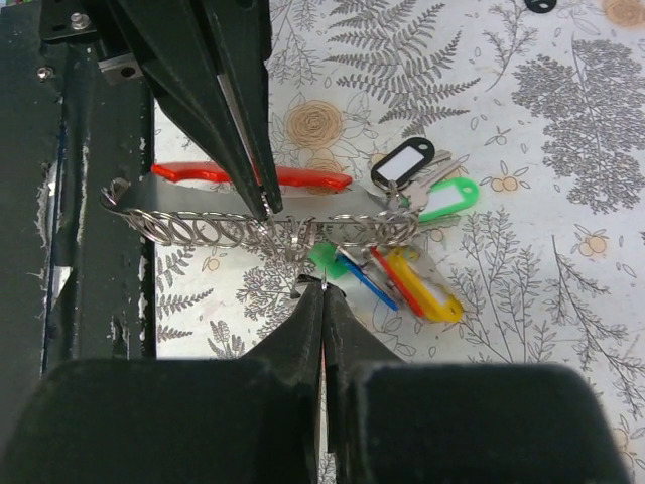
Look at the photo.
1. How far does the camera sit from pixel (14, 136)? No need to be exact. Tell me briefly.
The camera sees pixel (14, 136) at a depth of 282 mm.
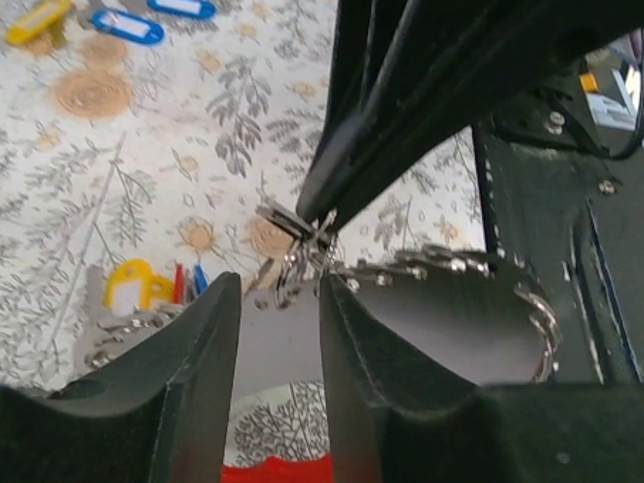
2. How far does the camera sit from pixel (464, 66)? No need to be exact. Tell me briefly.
The camera sees pixel (464, 66) at a depth of 117 mm.
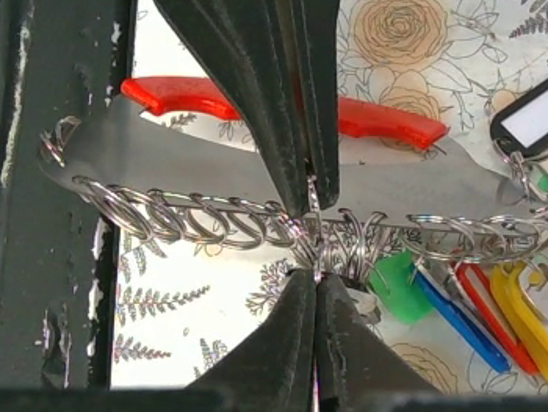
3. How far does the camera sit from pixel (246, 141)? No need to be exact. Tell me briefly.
The camera sees pixel (246, 141) at a depth of 244 mm.
